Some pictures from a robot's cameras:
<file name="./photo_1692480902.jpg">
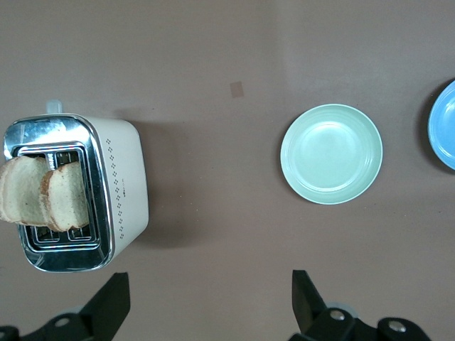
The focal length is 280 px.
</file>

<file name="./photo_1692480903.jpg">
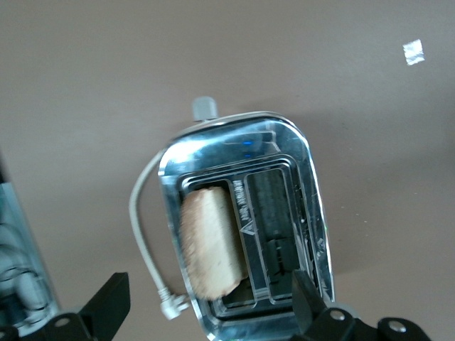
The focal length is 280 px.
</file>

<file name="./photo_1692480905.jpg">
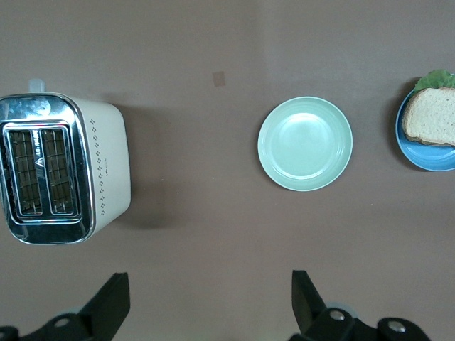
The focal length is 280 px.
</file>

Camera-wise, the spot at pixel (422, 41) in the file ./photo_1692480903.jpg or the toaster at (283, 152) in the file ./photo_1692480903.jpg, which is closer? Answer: The toaster at (283, 152) in the file ./photo_1692480903.jpg
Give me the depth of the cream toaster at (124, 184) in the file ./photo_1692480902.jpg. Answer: 47.7 cm
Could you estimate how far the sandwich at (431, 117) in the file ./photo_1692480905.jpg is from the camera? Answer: 55.3 cm
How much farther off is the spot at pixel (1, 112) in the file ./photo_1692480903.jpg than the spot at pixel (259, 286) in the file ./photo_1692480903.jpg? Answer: 16.8 cm
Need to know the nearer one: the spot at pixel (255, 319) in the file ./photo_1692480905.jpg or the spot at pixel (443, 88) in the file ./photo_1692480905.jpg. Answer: The spot at pixel (443, 88) in the file ./photo_1692480905.jpg
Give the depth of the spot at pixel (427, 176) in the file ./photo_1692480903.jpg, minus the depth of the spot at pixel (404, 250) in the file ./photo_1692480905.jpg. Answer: -20.3 cm
